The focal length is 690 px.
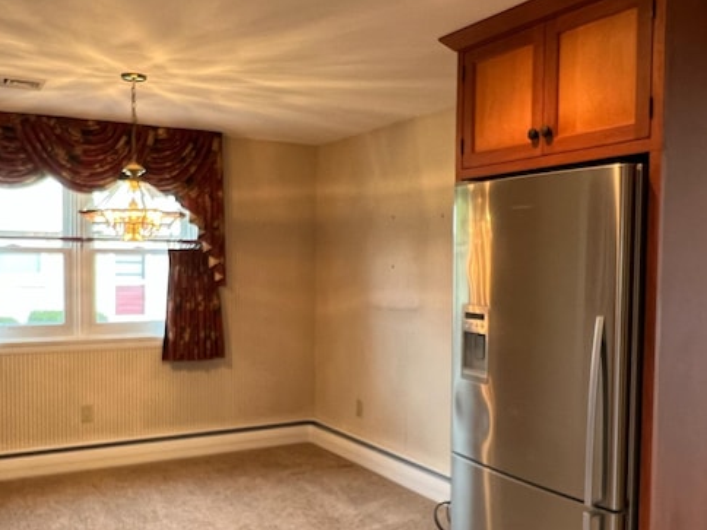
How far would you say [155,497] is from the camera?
4.01 m

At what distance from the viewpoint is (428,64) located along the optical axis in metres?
3.15

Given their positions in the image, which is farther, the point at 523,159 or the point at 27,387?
the point at 27,387

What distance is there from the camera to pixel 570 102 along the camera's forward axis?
2.29 meters

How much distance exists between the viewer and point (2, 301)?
14.3 feet

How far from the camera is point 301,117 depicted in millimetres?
4279

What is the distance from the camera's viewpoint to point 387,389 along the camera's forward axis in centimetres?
458

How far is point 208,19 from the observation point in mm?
2573

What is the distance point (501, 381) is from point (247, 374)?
301 cm

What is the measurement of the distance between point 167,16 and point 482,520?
7.15 feet

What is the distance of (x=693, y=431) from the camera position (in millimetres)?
2135

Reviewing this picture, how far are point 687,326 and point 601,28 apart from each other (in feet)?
3.12

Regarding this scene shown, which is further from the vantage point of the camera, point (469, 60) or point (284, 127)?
point (284, 127)

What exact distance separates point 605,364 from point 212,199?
3341 mm

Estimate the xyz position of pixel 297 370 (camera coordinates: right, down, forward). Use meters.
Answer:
(-0.44, 0.81, 5.33)

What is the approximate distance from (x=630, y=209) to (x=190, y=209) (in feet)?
10.9

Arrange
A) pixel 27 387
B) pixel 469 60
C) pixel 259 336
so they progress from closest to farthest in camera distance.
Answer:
pixel 469 60 → pixel 27 387 → pixel 259 336

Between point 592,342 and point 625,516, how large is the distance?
1.72 ft

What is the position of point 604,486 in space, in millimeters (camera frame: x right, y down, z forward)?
(753, 669, 2112)

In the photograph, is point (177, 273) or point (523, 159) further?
point (177, 273)

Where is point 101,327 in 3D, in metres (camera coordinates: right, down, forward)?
(-1.71, 0.43, 4.65)

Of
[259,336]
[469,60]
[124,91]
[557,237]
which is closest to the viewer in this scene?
[557,237]

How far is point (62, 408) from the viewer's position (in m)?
4.48
